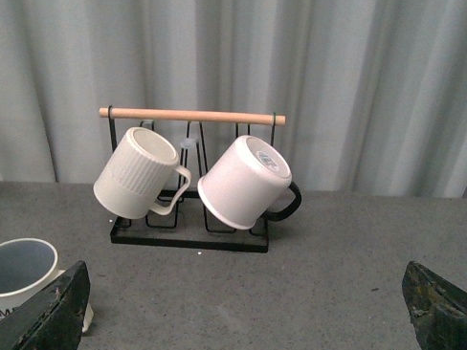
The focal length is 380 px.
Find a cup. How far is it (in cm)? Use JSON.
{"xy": [133, 178], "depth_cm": 46.9}
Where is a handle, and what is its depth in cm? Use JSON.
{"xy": [161, 209], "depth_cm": 53.1}
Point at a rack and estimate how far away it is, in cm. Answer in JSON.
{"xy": [154, 230], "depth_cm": 57.1}
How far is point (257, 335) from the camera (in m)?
0.417
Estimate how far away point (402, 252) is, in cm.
54.1
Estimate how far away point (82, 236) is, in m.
0.565
